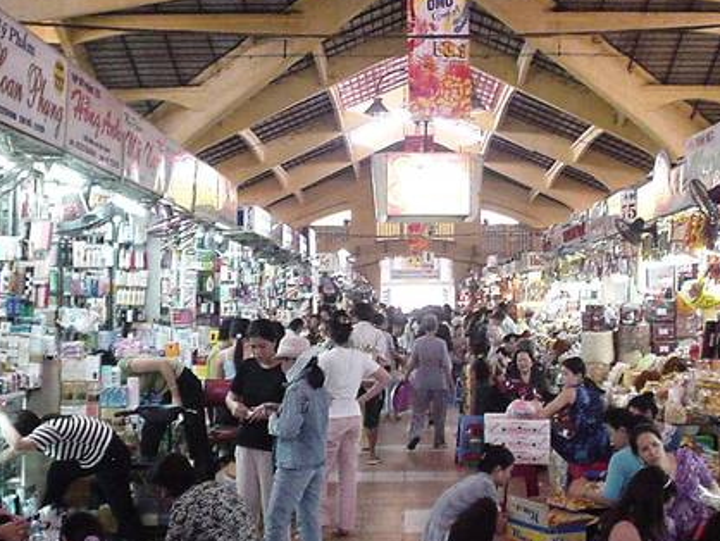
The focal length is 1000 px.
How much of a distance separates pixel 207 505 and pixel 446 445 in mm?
6578

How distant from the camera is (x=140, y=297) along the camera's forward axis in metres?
11.0

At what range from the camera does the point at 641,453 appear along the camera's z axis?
16.5ft

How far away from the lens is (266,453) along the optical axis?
6.18 meters

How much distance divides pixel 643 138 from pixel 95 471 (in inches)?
628

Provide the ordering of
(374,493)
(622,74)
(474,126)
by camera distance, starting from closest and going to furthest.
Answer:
(374,493)
(622,74)
(474,126)

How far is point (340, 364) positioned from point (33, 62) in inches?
106

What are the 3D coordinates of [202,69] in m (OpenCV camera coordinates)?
(-2.59, -3.32, 16.73)

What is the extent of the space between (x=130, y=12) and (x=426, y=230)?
2578cm

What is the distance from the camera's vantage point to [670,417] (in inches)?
259

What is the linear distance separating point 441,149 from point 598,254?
1514 cm

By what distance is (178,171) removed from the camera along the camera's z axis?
10.5 metres

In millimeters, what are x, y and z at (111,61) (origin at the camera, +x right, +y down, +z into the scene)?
(-3855, -3253, 15821)

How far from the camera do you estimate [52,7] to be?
11635 millimetres

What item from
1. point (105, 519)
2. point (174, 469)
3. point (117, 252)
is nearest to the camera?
point (174, 469)

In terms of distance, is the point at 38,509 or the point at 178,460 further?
the point at 38,509

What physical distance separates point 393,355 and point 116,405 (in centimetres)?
598

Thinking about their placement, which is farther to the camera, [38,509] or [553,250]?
[553,250]

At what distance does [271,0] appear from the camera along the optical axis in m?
15.0

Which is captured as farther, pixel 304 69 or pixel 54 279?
pixel 304 69

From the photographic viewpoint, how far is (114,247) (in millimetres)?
10213

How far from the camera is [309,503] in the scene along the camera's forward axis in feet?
18.6

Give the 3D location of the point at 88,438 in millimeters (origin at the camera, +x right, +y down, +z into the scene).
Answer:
(-1561, 971, 5870)
